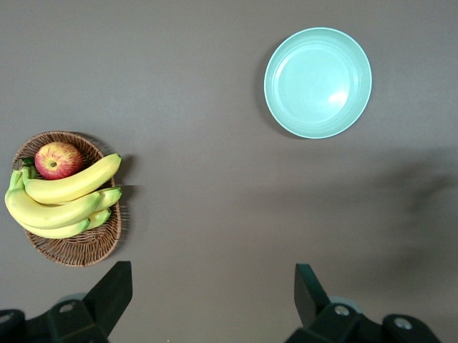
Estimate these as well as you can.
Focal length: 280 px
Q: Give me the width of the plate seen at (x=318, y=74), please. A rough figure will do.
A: Something like 20 cm.
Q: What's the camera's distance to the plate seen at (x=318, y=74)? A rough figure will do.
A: The depth is 52 cm.
